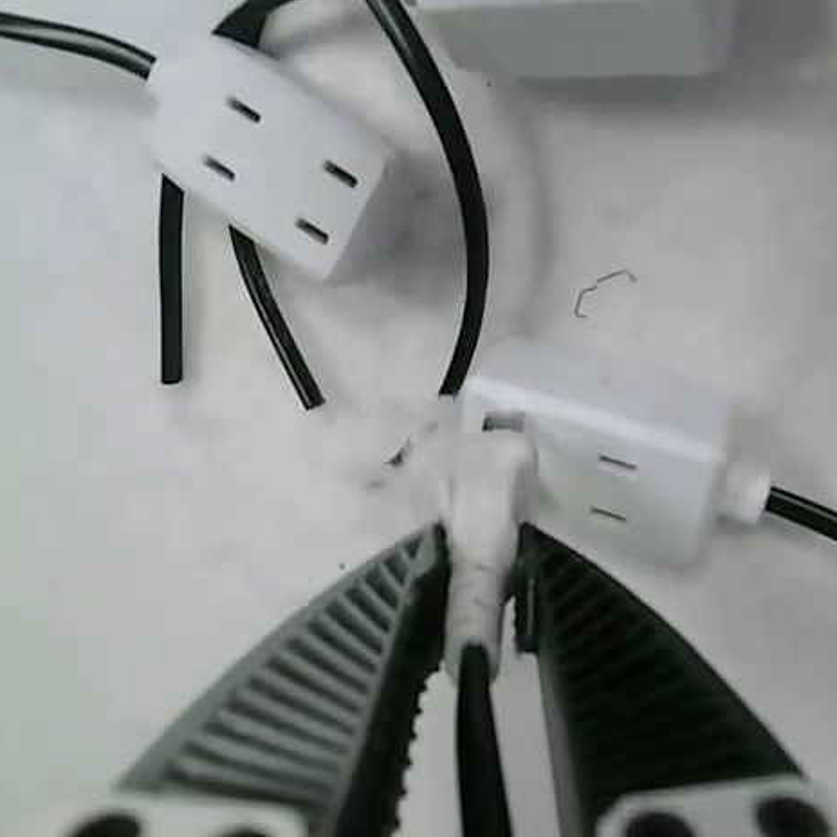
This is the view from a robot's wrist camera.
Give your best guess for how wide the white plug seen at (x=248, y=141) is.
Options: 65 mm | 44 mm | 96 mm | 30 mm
30 mm
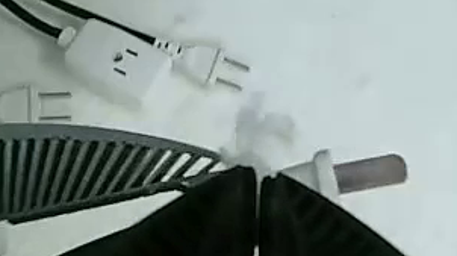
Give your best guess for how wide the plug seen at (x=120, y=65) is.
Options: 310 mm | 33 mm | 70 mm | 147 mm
33 mm
